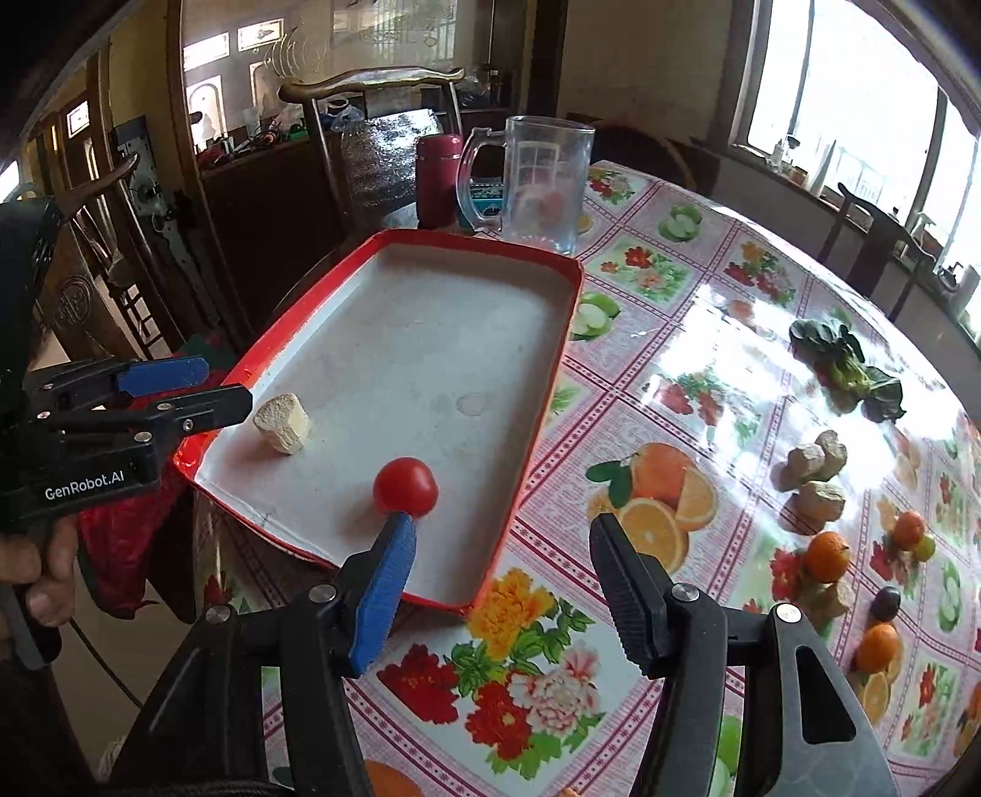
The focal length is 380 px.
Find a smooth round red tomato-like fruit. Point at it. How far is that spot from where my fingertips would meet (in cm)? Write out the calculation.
Where the fingertips would meet: pixel (503, 526), depth ≈ 12.9 cm
Smooth round red tomato-like fruit: pixel (403, 485), depth ≈ 17.3 cm
Forward = object depth - fingertip depth = 17.3 - 12.9 = 4.4 cm
Right of the fingertips ≈ -4.7 cm
Down from the fingertips ≈ -0.6 cm
Total distance = √(forward² + right² + down²) = √(4.4² + (-4.7)² + (-0.6)²) = 6.5 cm
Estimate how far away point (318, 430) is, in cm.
22.0
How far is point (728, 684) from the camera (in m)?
0.136
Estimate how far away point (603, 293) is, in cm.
33.4
